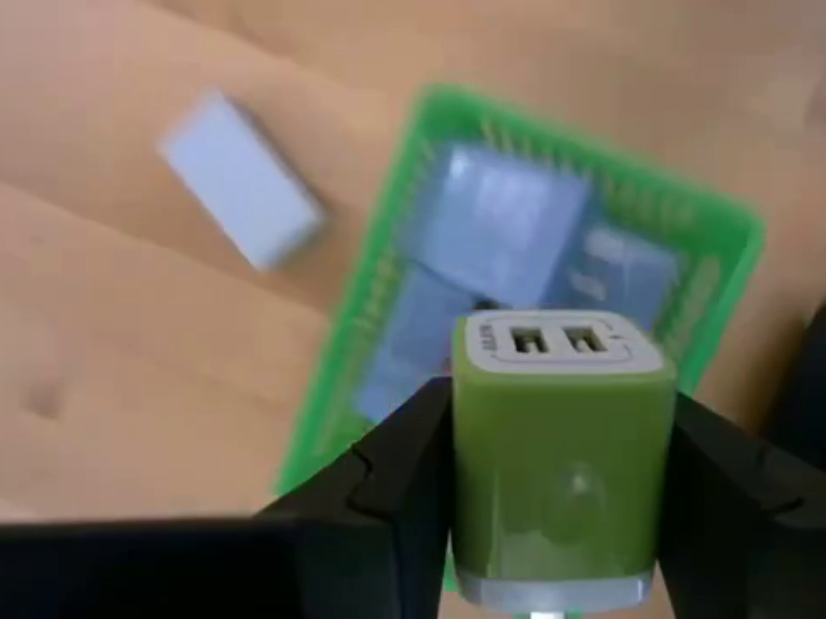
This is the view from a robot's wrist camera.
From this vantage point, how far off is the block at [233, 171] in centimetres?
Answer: That's 21.8 cm.
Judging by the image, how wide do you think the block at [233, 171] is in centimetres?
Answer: About 3.6 cm.
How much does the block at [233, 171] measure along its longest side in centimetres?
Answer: Estimated 6.4 cm.
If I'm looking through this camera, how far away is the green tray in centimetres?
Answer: About 17.8 cm from the camera.
